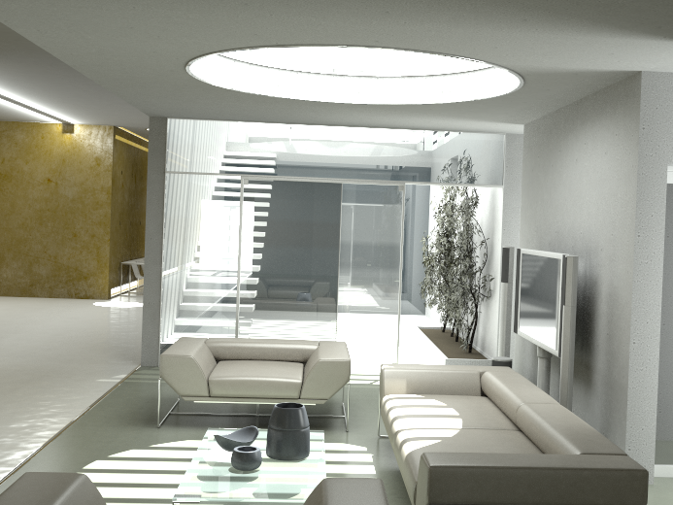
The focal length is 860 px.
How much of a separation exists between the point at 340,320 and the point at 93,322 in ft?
16.8

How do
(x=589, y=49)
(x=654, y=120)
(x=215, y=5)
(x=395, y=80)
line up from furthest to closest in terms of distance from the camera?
(x=395, y=80), (x=654, y=120), (x=589, y=49), (x=215, y=5)

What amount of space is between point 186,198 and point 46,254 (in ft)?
26.5

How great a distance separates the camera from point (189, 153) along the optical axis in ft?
30.8

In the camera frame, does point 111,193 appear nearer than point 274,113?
No

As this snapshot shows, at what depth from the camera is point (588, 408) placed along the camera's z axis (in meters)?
6.36

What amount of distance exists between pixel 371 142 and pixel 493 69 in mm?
2780

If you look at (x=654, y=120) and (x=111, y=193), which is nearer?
(x=654, y=120)

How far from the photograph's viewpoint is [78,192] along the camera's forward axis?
16448 millimetres

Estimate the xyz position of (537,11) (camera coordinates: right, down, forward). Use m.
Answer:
(0.97, -1.17, 4.11)

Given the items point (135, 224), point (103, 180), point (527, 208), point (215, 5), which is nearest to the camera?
point (215, 5)

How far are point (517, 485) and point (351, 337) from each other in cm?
566

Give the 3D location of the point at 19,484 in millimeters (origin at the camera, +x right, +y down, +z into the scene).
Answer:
(-1227, 899, 3419)

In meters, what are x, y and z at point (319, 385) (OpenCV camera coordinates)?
(-0.13, 1.03, 6.74)

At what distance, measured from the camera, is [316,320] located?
31.0ft

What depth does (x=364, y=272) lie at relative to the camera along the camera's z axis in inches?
372

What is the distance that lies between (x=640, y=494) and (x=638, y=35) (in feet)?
7.75

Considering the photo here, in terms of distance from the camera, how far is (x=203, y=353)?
712 centimetres

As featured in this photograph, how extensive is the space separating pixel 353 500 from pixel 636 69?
355cm

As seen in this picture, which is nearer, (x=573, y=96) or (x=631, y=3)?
(x=631, y=3)

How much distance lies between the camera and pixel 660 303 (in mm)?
5552

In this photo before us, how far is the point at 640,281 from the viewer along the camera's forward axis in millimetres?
5544

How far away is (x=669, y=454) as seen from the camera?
5.76 m
